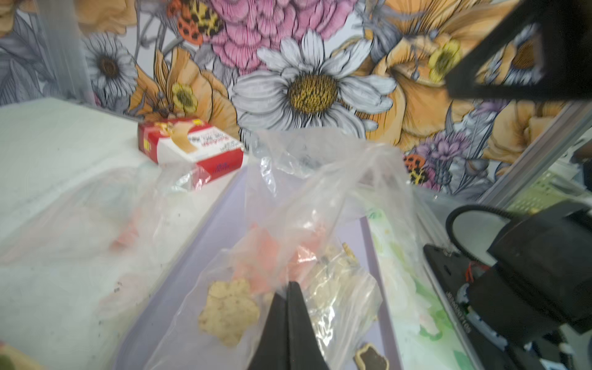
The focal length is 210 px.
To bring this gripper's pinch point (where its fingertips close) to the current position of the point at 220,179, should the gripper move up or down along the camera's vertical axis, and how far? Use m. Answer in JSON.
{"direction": "up", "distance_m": 0.050}

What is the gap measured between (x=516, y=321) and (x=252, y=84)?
1.671ft

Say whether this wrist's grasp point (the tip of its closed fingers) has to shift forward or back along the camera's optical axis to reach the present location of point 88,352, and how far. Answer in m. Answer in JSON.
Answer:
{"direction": "forward", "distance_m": 0.051}

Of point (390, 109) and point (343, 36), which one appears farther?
point (390, 109)

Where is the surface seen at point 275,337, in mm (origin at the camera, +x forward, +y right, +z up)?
(65, -4, -47)

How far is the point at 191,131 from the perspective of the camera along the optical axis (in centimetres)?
35.1

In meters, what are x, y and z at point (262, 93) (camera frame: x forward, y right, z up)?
(0.458, -0.060, 0.176)

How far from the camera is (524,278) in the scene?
193 millimetres

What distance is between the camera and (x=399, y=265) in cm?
29.2

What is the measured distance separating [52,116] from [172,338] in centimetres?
43.2

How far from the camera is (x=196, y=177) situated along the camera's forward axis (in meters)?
0.30

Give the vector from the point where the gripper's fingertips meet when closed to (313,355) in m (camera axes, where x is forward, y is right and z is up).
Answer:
(-0.036, 0.007, 0.003)

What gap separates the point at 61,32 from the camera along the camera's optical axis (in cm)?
41.9

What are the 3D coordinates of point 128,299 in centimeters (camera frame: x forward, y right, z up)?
(17.8, -13.8, -9.7)

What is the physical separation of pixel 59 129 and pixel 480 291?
2.049ft

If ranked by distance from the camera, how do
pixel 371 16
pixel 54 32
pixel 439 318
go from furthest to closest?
1. pixel 54 32
2. pixel 371 16
3. pixel 439 318

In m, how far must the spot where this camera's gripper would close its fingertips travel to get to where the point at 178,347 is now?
0.13

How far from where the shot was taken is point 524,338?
0.691 feet

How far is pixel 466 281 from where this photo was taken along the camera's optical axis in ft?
0.92

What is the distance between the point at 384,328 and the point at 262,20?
0.48m

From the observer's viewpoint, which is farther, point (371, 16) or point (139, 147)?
point (371, 16)

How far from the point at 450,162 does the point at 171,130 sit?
1.982 ft

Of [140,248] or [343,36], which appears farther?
[343,36]

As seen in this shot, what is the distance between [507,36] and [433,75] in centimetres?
37.0

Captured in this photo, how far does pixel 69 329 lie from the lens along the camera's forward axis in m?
0.15

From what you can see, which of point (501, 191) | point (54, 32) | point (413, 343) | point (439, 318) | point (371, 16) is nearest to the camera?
point (413, 343)

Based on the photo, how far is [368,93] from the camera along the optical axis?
0.44 m
